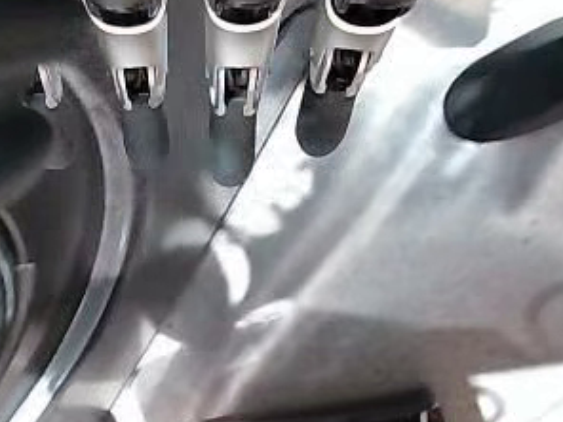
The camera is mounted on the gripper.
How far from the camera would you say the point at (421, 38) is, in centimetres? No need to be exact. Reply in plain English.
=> The point at (421, 38) lies at roughly 56 cm from the camera.
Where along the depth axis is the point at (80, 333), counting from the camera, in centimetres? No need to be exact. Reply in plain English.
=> The range from the camera to the point at (80, 333) is 47 cm.
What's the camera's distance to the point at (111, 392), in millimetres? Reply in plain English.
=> The estimated depth of the point at (111, 392) from the camera is 700 mm.
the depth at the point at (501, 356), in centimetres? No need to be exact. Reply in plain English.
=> The z-distance from the camera to the point at (501, 356) is 56 cm.
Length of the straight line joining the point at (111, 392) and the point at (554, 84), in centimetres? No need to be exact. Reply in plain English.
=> Going straight from the point at (111, 392) to the point at (554, 84) covers 54 cm.
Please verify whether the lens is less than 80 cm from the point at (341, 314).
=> Yes
